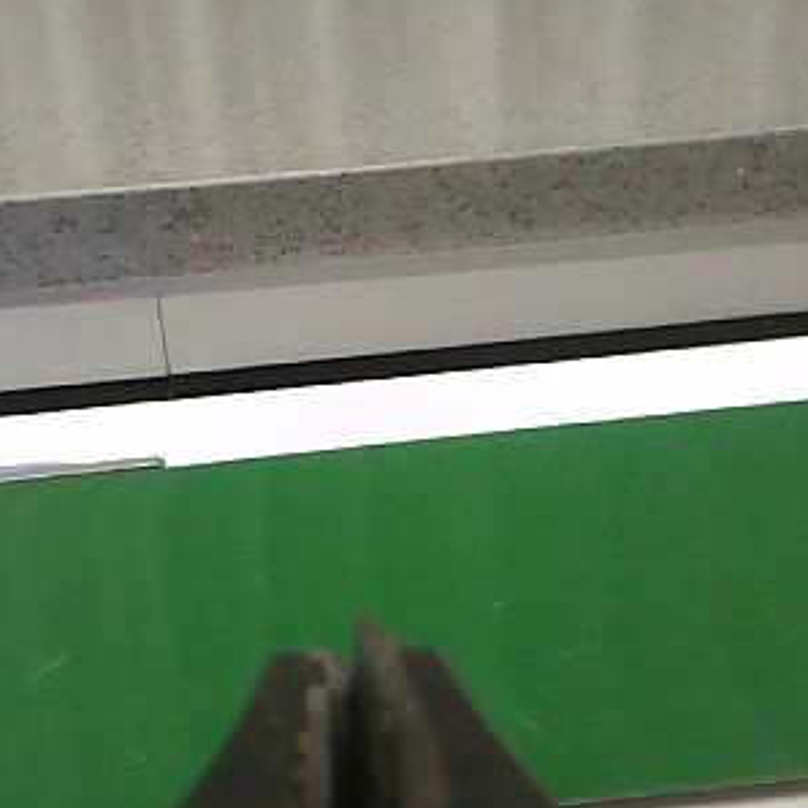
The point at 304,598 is 67 millimeters above the table.
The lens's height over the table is 258 millimeters.
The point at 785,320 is 0 millimeters above the table.
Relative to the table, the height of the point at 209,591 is 67 millimeters.
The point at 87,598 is 67 millimeters above the table.
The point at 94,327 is 30 millimeters above the table.
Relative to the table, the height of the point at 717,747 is 69 millimeters.
